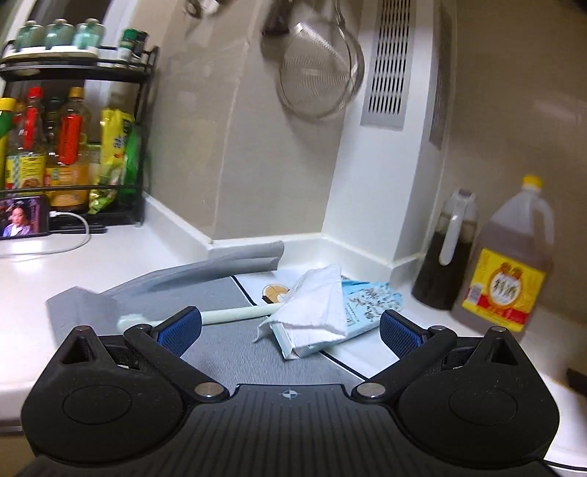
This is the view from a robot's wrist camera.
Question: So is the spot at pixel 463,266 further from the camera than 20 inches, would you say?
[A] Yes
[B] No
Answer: [B] No

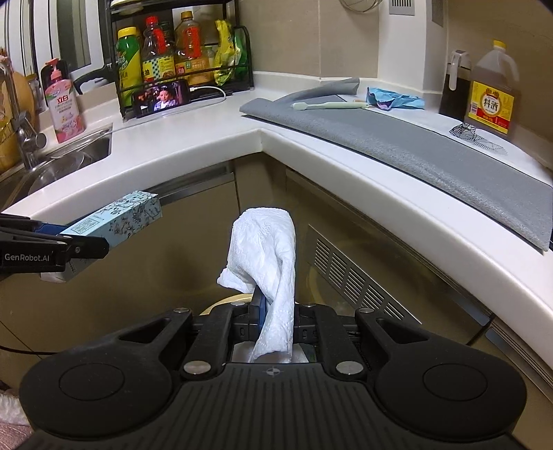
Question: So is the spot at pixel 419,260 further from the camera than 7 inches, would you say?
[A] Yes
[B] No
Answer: [A] Yes

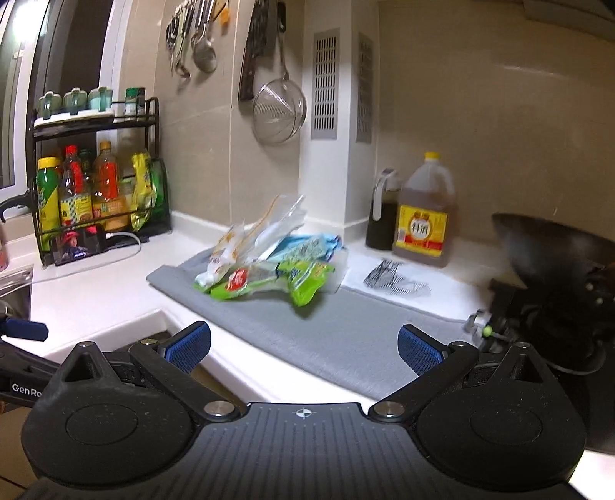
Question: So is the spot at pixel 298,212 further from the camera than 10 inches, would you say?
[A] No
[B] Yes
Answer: [B] Yes

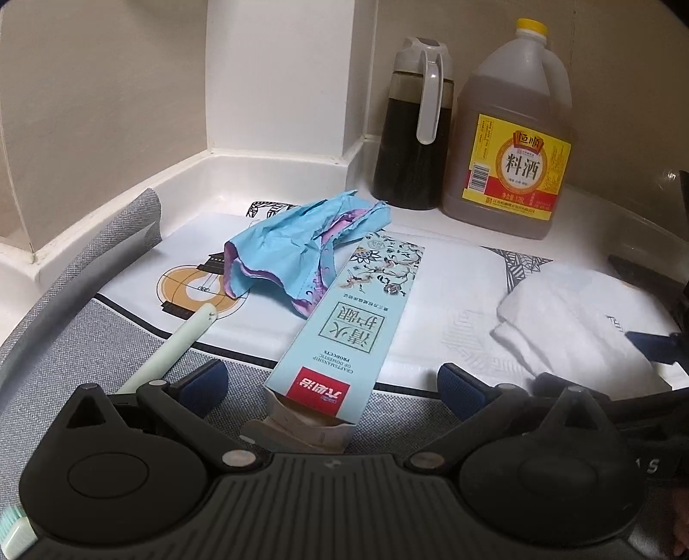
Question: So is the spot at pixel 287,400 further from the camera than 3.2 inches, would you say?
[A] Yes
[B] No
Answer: [A] Yes

